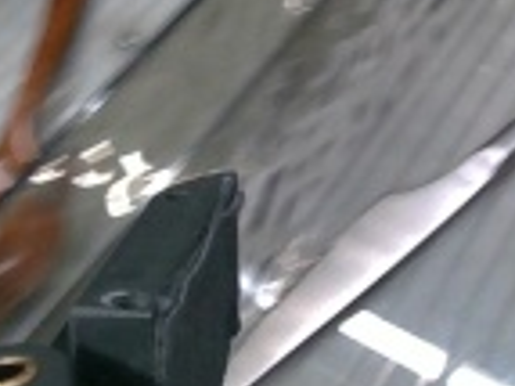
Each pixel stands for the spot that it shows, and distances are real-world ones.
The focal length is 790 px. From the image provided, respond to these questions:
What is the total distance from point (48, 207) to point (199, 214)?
11.8 cm

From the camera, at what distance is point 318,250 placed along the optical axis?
0.811 feet

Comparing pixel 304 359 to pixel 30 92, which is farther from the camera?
pixel 30 92

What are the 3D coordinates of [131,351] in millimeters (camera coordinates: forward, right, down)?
(71, -11, 14)

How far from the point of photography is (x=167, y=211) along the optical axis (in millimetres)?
92

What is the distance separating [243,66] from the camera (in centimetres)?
24.3

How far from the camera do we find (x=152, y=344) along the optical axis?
7.0cm

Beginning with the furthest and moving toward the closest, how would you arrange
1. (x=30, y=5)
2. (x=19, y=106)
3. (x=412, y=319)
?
(x=30, y=5)
(x=19, y=106)
(x=412, y=319)

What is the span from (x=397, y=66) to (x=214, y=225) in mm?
190

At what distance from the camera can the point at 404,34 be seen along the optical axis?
257 mm

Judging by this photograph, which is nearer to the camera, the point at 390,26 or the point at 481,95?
the point at 390,26

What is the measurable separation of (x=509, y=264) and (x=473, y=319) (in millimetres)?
21

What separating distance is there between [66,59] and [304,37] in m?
0.14

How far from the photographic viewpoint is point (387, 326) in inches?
9.11

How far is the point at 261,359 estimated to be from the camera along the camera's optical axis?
23.2 centimetres

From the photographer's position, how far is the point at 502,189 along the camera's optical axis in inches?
9.74

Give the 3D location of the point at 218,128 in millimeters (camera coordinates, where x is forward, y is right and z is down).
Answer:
(191, -9, -16)
